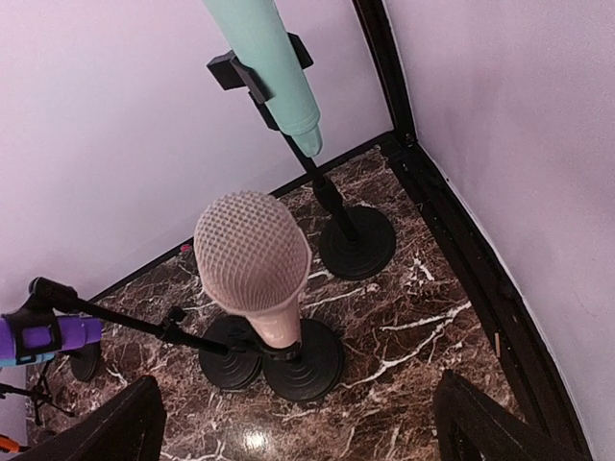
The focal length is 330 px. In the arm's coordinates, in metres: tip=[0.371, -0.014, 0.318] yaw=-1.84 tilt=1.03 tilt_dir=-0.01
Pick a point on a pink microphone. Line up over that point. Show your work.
Pink microphone: at (253, 254)
Going straight down, the gripper lands at: (404, 399)
Error right in the picture ≈ -0.015 m
Error up in the picture ≈ 0.051 m
Picture right, in the arm's axes = (cos(yaw), sin(yaw)) = (cos(-1.84), sin(-1.84)) = (-0.266, -0.964)
Picture up, in the arm's axes = (-sin(yaw), cos(yaw)) = (0.964, -0.266)
Move = error right × picture right + error up × picture up = -0.015 × (-0.266, -0.964) + 0.051 × (0.964, -0.266) = (0.053, 0.001) m
New position = tip + move = (0.371, -0.014) + (0.053, 0.001) = (0.424, -0.013) m
Length of the move = √(0.053² + 0.001²) = 0.053 m
Lined up to begin with (within 0.02 m)? 0.053 ≥ 0.02, so no
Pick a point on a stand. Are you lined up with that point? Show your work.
Stand: at (357, 242)
Going straight down, the gripper lands at: (404, 399)
Error right in the picture ≈ -0.039 m
Error up in the picture ≈ 0.208 m
Picture right, in the arm's axes = (cos(yaw), sin(yaw)) = (cos(-1.84), sin(-1.84)) = (-0.266, -0.964)
Picture up, in the arm's axes = (-sin(yaw), cos(yaw)) = (0.964, -0.266)
Move = error right × picture right + error up × picture up = -0.039 × (-0.266, -0.964) + 0.208 × (0.964, -0.266) = (0.211, -0.018) m
New position = tip + move = (0.371, -0.014) + (0.211, -0.018) = (0.582, -0.032) m
Length of the move = √(0.211² + (-0.018)²) = 0.212 m
Lined up (within 0.02 m)? 0.212 ≥ 0.02, so no
